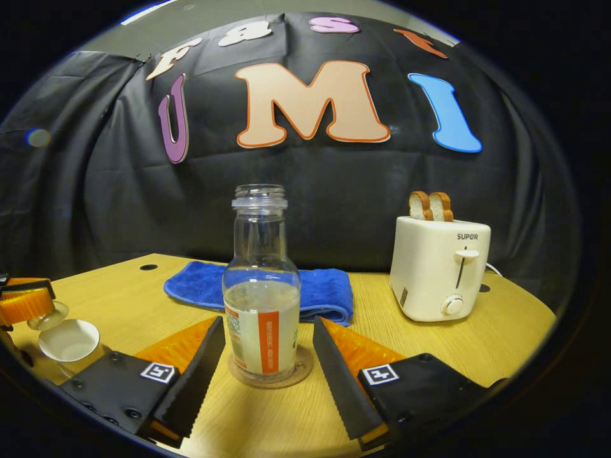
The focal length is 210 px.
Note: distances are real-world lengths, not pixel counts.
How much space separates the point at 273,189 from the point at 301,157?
1.151 feet

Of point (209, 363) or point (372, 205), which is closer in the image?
point (209, 363)

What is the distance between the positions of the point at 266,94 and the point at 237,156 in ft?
0.704

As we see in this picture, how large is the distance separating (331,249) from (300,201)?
14.9 centimetres

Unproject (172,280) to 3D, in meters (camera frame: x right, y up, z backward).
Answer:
(-0.256, -0.114, -0.322)

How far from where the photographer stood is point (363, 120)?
0.397 m

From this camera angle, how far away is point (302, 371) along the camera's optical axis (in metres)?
0.165

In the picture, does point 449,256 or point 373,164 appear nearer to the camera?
point 449,256

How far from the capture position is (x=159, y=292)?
321 millimetres

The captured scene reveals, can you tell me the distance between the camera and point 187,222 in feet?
1.840

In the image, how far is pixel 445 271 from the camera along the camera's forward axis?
217mm

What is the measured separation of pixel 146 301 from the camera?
27.1cm

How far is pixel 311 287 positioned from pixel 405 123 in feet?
1.502

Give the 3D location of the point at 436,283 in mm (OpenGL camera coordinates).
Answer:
(181, -80, -225)

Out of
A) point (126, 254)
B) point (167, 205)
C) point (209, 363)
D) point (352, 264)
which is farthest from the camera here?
point (126, 254)

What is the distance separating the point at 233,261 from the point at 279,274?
0.035m

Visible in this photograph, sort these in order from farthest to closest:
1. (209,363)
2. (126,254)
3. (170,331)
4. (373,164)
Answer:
(126,254)
(373,164)
(170,331)
(209,363)

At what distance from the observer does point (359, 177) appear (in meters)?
0.434

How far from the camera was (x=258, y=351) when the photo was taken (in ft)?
0.426

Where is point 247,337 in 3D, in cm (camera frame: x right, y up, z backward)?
(-4.0, -9.2, -12.7)

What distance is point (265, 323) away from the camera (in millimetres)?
126

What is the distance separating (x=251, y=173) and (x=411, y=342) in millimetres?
513

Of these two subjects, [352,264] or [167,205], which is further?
[167,205]
